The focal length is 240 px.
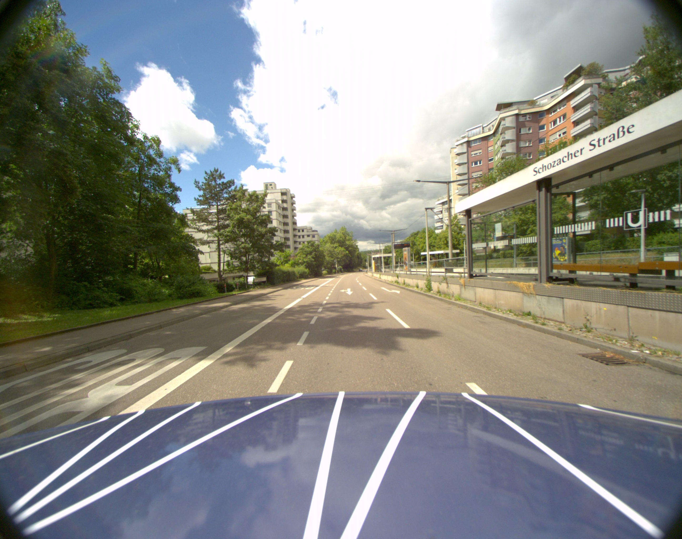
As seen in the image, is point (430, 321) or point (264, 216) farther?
point (264, 216)

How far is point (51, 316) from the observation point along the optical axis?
9731 millimetres

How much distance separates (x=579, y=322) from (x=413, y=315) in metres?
4.13

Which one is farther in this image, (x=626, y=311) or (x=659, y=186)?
(x=659, y=186)

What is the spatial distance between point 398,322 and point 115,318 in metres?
10.2

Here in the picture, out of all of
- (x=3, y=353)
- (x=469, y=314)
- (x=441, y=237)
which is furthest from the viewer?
(x=441, y=237)

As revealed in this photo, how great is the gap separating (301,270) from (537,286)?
36895 millimetres

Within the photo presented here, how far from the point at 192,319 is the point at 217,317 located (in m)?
0.89

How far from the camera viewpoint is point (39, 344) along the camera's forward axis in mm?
5767

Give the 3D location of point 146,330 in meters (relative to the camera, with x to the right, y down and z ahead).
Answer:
(-5.78, 1.71, 7.07)

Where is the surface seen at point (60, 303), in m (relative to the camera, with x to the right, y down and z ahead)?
(-12.49, 1.37, 10.62)

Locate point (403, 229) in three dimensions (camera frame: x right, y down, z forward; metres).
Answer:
(13.39, -9.39, 52.50)

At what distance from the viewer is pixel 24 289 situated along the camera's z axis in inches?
414

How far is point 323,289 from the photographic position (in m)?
20.7

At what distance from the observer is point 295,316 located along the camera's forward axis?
8.92 metres

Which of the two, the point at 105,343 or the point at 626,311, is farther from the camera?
the point at 105,343

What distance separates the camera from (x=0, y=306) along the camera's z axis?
9350 mm

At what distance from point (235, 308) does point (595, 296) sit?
40.2 ft

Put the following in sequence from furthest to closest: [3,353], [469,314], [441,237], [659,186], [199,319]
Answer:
[441,237] → [659,186] → [199,319] → [469,314] → [3,353]

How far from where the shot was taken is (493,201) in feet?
24.3

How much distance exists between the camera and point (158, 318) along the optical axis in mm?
8931

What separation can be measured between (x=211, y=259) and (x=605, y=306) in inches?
2600

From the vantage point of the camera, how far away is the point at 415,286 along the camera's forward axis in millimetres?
16238
